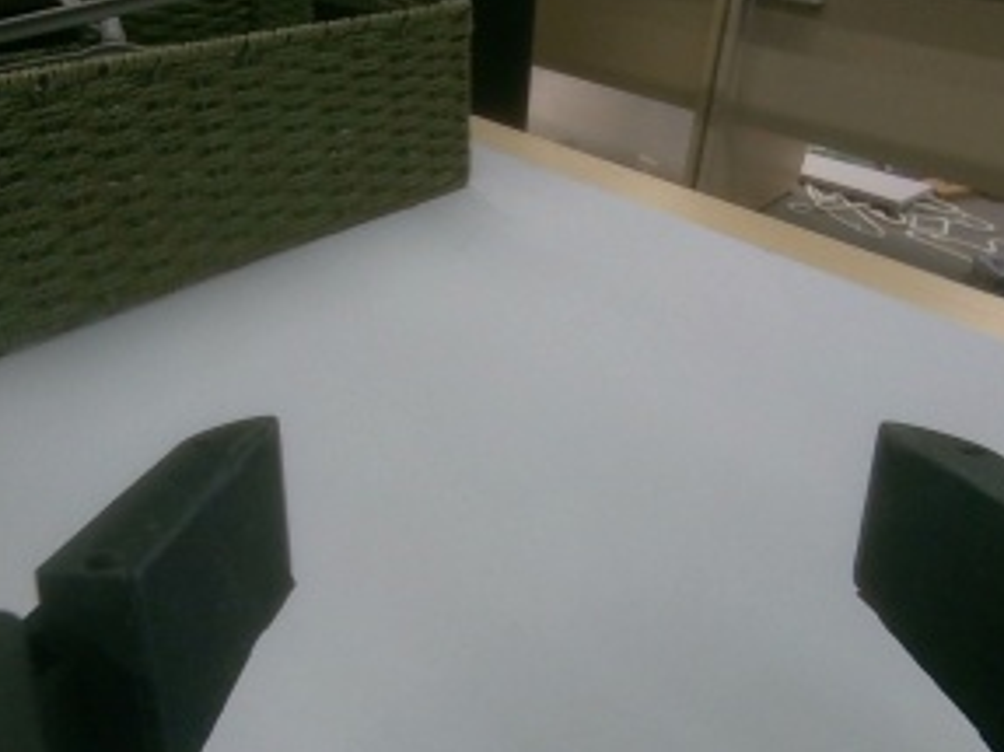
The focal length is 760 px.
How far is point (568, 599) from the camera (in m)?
0.260
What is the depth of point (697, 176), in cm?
185.4
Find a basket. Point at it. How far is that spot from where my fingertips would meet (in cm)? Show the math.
Where the fingertips would meet: pixel (562, 450), depth ≈ 11.2 cm
Basket: pixel (1, 204), depth ≈ 33.6 cm
Ahead = object depth - fingertip depth = 33.6 - 11.2 = 22.4 cm
Right of the fingertips ≈ -23.1 cm
Down from the fingertips ≈ -9.6 cm
Total distance = √(ahead² + right² + down²) = √(22.4² + (-23.1)² + (-9.6)²) = 33.6 cm
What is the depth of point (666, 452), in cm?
32.1
